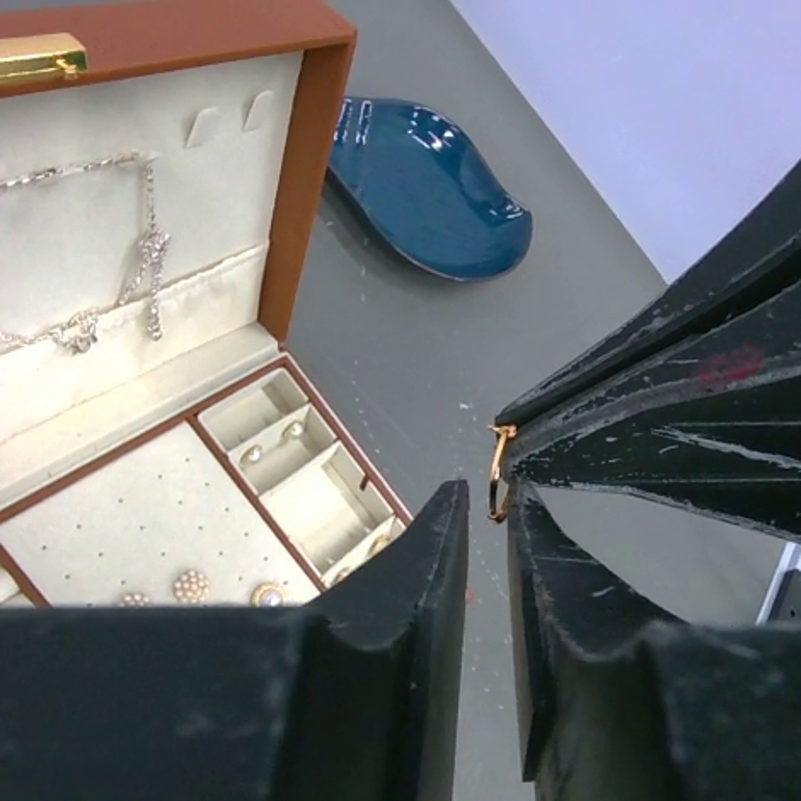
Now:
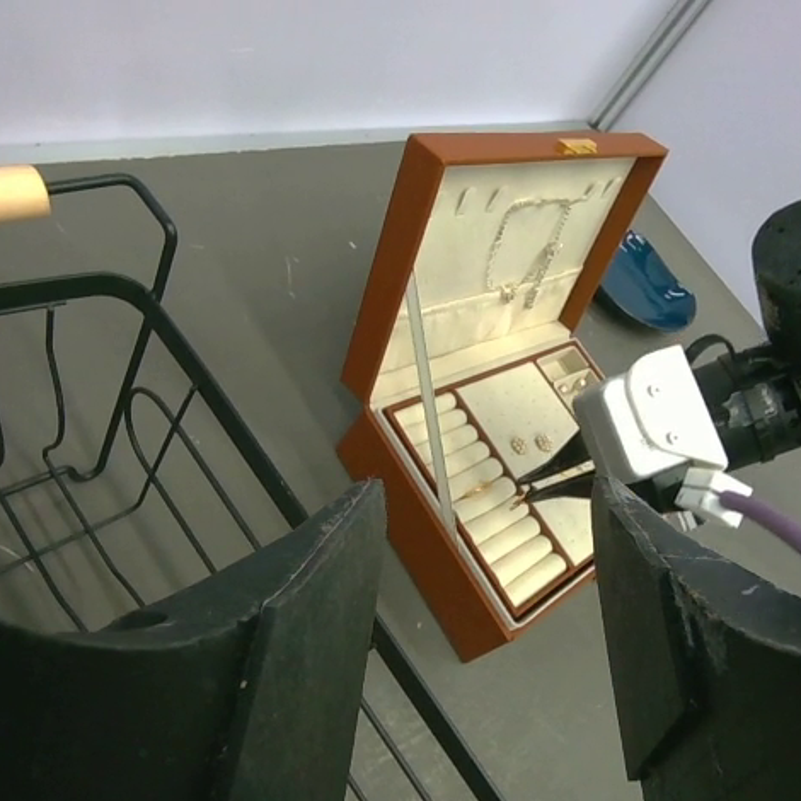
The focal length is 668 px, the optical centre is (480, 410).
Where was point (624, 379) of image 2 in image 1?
moved
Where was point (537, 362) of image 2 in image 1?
[199, 418]
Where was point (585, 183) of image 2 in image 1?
[169, 118]
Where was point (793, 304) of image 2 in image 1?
moved
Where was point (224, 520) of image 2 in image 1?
out of view
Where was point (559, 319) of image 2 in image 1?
[258, 321]
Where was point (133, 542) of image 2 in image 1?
out of view
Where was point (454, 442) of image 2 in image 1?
out of view
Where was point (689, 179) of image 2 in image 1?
[541, 22]
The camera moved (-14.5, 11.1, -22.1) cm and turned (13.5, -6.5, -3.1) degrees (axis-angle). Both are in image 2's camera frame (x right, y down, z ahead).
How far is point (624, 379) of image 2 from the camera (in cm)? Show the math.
In image 1: it moved, so can't triangulate
Depth ≈ 26.0 cm
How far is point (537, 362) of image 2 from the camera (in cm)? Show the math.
In image 1: (199, 418)
Lens distortion: small
With the camera's turn undone = (199, 418) rotated by (-13.5, 6.5, 3.1) degrees = (274, 562)
Shift in x = 274 - 537 = -263 px
Pixels from centre = 274 - 480 = -206 px
Depth = (focal length · move right - pixels from centre · move ahead) / shift = (668 · (-14.5) - (-206) · (-22.1)) / (-263) = (-9686 - 4552.6) / (-263) = -14238.6 / (-263) = 54.1 cm
